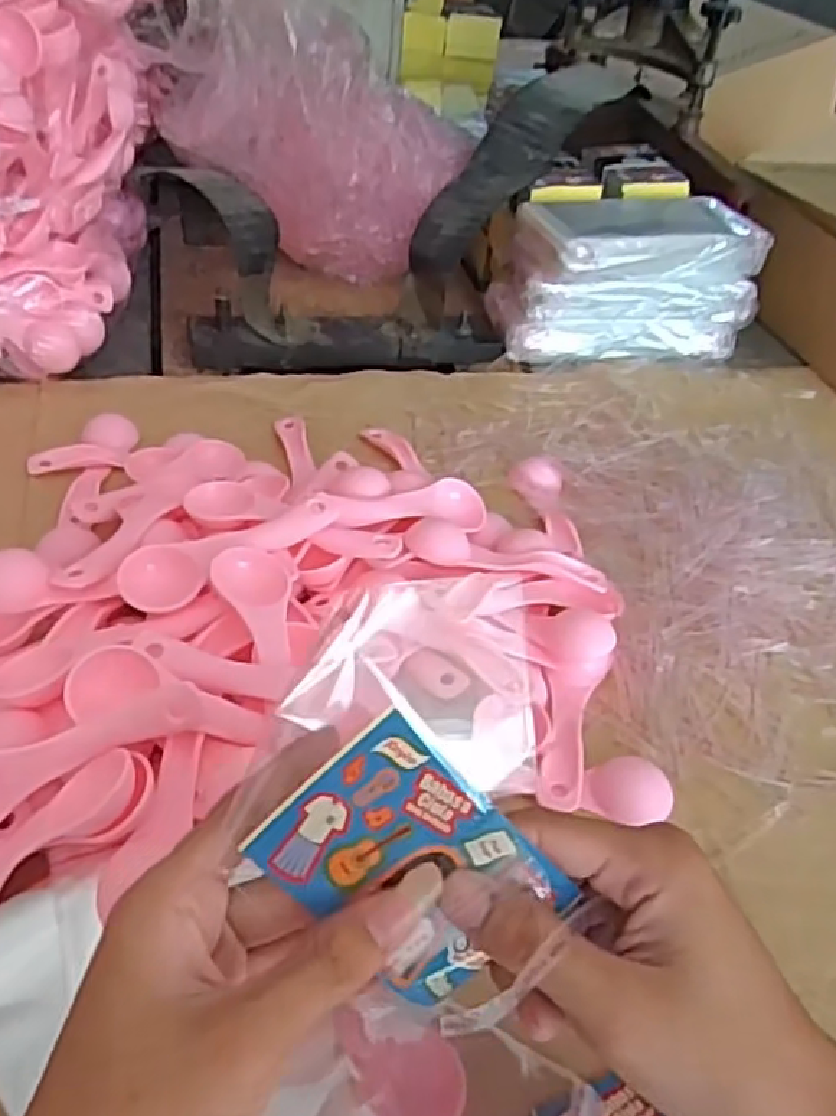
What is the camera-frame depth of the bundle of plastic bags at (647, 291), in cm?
71.9
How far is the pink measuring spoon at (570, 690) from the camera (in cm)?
42.8
